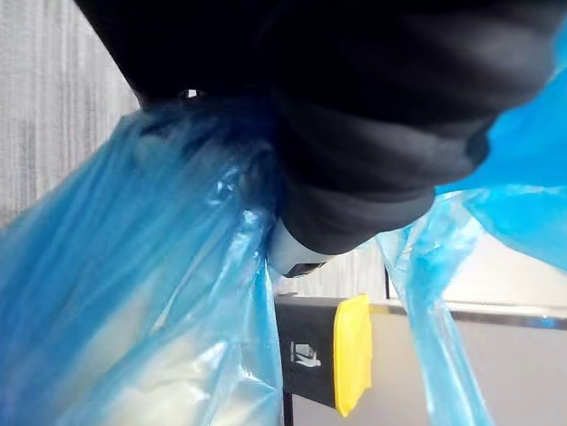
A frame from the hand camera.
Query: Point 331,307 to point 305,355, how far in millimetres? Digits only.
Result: 183
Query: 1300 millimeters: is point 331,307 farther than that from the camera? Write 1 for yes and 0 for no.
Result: 0
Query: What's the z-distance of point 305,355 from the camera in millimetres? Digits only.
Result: 861
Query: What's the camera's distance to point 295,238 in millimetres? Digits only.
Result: 88
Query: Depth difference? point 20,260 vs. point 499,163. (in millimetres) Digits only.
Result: 44
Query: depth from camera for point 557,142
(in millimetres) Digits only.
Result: 68
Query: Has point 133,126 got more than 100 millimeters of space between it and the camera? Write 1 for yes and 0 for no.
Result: 1
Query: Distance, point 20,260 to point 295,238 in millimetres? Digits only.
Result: 122
